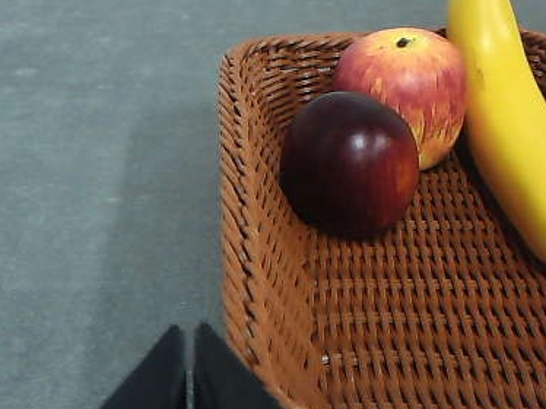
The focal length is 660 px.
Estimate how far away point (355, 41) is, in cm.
39.5
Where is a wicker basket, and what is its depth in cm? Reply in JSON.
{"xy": [463, 373], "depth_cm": 25.0}
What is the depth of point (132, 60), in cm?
54.4
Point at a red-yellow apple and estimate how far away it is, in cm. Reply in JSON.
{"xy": [408, 67], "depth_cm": 32.7}
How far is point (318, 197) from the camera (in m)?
0.303
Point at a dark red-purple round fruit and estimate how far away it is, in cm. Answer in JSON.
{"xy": [349, 161], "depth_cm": 28.9}
